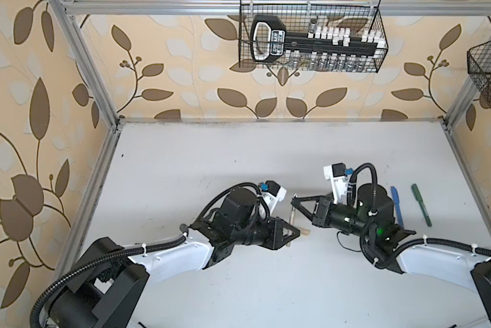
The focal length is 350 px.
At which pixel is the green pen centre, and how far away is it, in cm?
(414, 188), 104.6 cm
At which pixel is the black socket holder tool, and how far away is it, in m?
(269, 40), 0.850 m
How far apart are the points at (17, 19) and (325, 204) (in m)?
0.797
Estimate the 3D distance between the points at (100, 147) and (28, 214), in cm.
41.3
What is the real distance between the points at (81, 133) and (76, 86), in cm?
14.0
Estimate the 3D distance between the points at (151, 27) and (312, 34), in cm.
46.3
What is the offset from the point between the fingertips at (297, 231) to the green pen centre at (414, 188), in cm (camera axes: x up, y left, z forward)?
8.4, -36.9, 20.9
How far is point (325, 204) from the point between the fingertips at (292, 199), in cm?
10.9
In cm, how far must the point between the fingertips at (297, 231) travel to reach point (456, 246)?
36.3
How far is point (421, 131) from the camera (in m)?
1.190
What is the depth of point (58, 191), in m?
0.952
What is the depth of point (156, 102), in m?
1.213
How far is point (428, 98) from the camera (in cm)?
118.7
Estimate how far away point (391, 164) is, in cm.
111.1
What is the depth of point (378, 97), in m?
1.187
